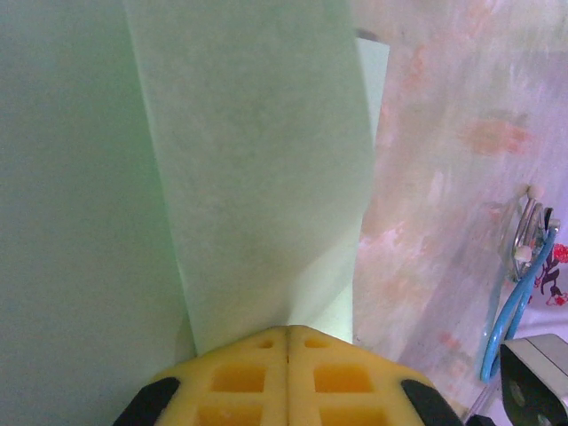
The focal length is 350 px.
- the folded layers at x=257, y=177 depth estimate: 0.070 m
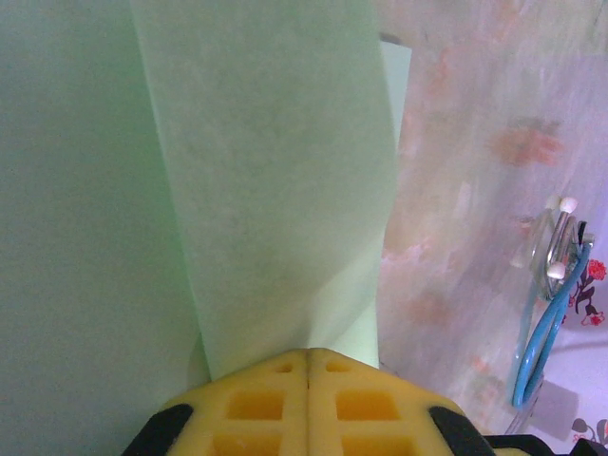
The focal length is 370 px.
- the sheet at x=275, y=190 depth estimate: 0.070 m
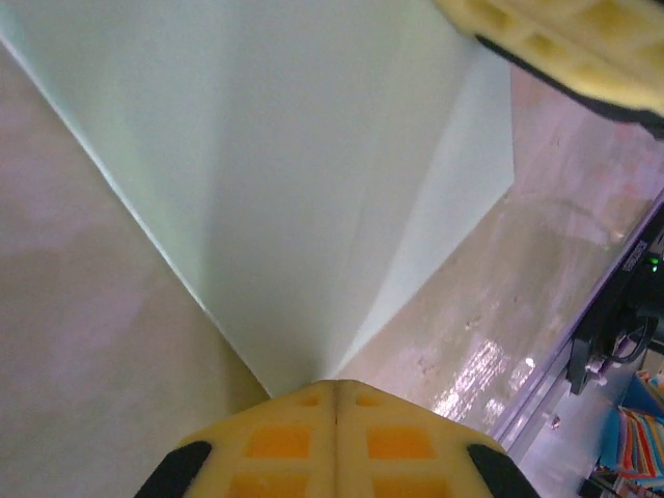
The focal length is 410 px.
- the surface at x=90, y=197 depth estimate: 0.050 m
